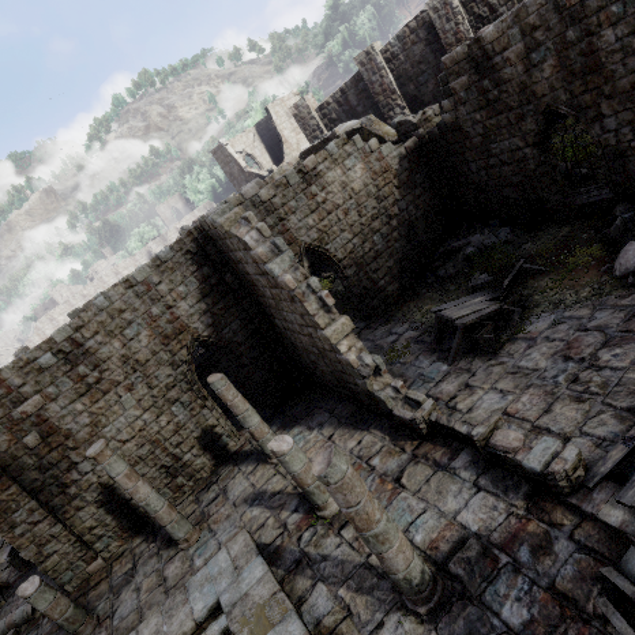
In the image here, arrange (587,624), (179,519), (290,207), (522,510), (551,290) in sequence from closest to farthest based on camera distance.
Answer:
(587,624) → (522,510) → (179,519) → (551,290) → (290,207)

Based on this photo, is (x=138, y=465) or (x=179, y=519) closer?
(x=179, y=519)

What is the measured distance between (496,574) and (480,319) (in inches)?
325

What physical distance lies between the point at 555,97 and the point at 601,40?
1.76 metres

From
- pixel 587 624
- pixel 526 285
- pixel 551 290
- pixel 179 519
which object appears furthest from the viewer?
pixel 526 285

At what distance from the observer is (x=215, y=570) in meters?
10.0

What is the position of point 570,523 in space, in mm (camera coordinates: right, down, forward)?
(4020, 3314, 6829)

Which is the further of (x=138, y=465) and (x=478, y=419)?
(x=138, y=465)

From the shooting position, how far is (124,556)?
13463mm

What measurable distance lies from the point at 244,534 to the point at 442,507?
5071mm

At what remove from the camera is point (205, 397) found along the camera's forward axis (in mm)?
15019

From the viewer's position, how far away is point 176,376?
14.6 m

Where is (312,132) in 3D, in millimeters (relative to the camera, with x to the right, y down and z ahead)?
(-363, -11437, 28169)

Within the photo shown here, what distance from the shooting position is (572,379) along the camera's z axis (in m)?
9.47

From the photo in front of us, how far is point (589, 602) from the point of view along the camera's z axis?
19.0 ft

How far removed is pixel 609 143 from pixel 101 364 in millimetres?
16411

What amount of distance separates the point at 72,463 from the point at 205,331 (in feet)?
19.2

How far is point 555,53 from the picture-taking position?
1253 cm

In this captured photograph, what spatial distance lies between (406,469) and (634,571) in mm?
4725

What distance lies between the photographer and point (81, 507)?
13.5 m

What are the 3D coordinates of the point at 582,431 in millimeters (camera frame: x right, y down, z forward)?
(4998, 2182, 8224)

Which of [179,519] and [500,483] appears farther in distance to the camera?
[179,519]

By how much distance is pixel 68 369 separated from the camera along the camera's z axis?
13190mm
